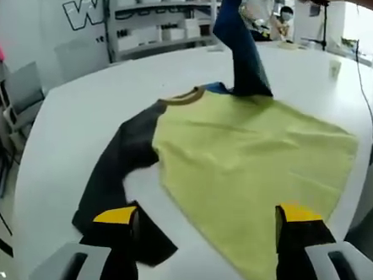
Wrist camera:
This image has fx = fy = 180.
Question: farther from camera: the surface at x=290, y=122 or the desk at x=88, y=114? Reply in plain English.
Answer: The desk at x=88, y=114 is farther.

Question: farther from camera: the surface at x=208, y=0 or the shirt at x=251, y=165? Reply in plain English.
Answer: The surface at x=208, y=0 is farther.

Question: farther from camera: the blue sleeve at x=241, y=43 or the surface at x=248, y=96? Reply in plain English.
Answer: The surface at x=248, y=96 is farther.

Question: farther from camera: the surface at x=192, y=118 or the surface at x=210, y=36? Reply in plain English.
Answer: The surface at x=210, y=36 is farther.

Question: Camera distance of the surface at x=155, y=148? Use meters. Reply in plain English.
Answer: About 0.292 m.

